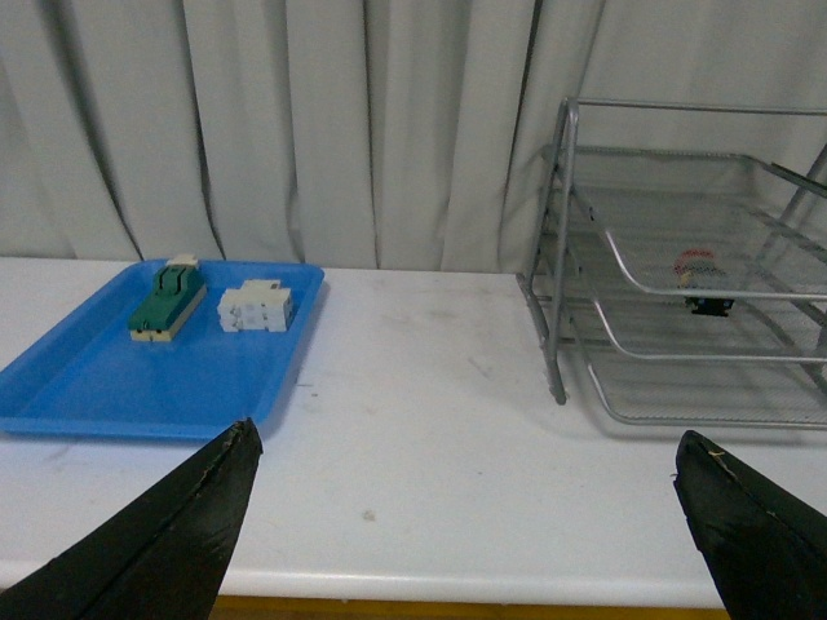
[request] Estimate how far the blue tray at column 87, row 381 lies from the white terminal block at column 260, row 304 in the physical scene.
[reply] 189 mm
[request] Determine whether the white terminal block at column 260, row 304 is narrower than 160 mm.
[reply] Yes
